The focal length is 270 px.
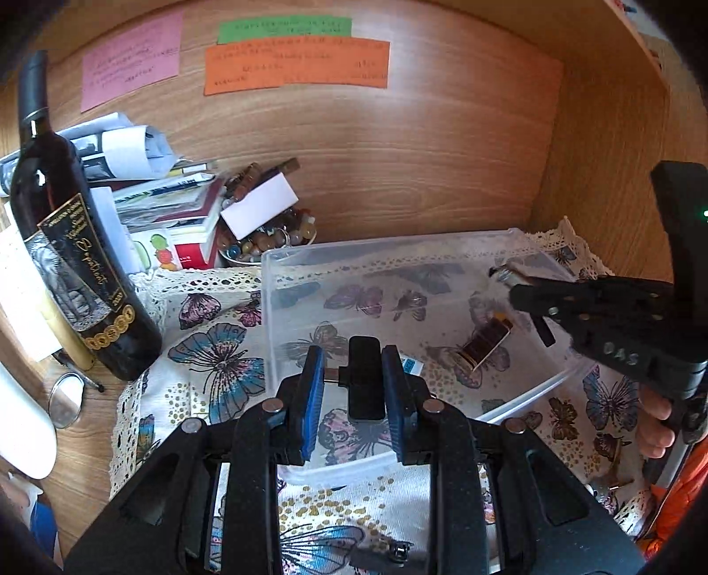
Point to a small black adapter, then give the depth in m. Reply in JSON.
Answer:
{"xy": [365, 381], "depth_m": 0.109}

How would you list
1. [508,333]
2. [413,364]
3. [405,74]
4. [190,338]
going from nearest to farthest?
[413,364] < [190,338] < [508,333] < [405,74]

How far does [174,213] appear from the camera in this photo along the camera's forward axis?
18.0 cm

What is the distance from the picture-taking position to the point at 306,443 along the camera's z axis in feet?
0.23

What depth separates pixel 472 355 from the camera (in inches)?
7.91

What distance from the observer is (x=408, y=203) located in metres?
0.36

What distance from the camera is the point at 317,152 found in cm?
29.0

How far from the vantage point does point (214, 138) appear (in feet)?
0.80

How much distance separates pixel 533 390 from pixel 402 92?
325 millimetres

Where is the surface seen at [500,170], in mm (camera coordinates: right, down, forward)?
(231, -183, 360)

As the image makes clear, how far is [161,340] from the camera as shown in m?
0.21

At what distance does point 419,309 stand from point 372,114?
0.23 meters

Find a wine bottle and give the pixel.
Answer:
[67, 248]

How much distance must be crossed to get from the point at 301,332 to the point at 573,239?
1.400ft

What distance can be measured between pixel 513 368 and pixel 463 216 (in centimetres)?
27.2

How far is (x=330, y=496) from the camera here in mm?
127

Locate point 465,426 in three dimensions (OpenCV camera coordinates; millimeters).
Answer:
(32, 40, 66)

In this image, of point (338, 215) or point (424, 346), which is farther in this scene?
point (338, 215)

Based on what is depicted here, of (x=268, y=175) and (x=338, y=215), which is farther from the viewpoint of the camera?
(x=338, y=215)

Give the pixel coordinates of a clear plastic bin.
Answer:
(283,257)
